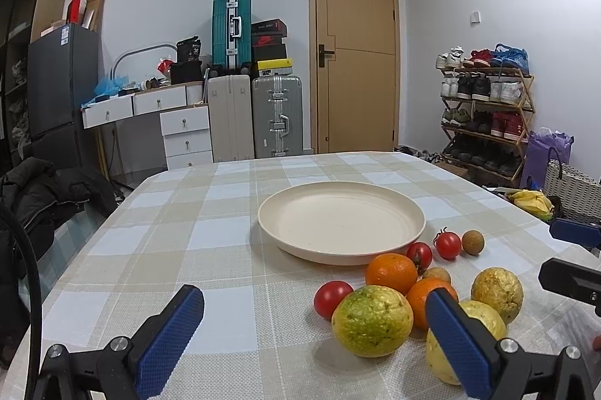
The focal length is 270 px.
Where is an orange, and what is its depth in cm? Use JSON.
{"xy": [394, 271], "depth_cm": 18.9}
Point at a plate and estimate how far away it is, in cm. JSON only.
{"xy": [329, 222], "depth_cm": 34.1}
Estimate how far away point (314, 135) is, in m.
2.721
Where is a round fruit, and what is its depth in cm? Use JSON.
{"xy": [372, 320], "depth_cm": 13.2}
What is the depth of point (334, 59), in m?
2.423
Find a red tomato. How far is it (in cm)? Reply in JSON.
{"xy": [334, 291], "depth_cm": 18.6}
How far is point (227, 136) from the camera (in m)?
1.908
